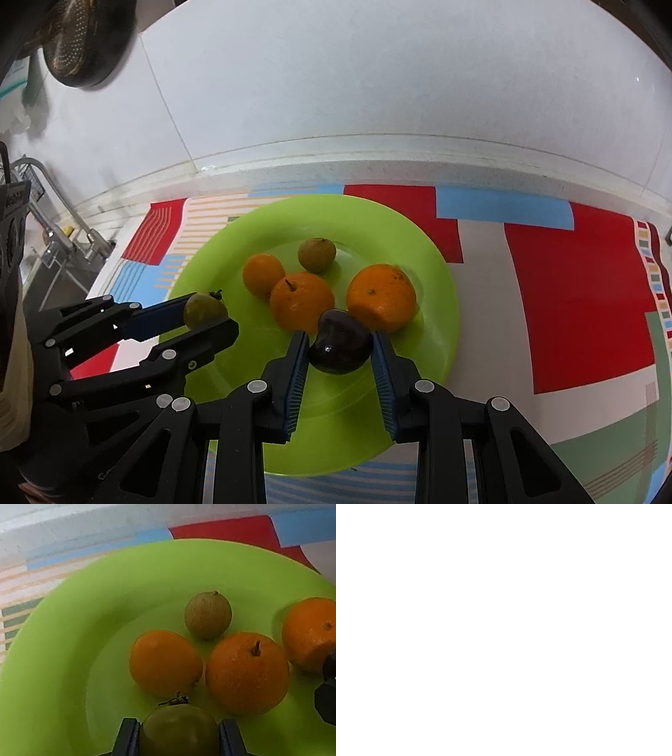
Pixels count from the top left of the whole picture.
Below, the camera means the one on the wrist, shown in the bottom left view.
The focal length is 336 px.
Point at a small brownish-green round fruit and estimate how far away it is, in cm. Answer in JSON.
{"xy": [208, 614], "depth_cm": 17.6}
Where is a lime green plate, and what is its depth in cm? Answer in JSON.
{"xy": [52, 709], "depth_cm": 15.0}
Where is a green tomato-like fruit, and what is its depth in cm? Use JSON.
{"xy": [177, 743], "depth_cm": 10.5}
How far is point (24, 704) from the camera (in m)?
0.147
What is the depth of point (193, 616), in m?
0.178
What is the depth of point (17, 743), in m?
0.134
